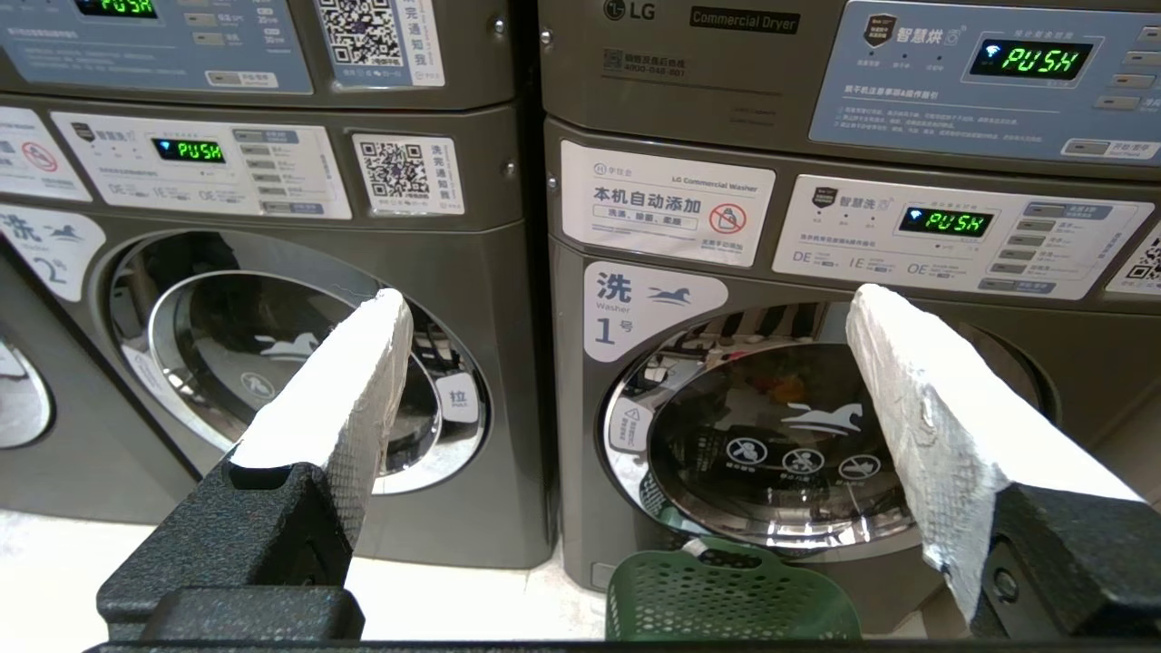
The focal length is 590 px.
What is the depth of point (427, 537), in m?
1.143
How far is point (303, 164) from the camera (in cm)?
58.7
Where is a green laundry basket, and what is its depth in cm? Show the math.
Pixel: (726, 594)
Edges: (607, 589), (843, 589)
Span in pixels = 843 - 607 = 236 px
Physical span ~ 36.7 cm
Distance from the camera = focal length * physical span / span in pixels = 590 * 36.7 / 236 = 91.8 cm
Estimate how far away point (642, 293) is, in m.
0.629
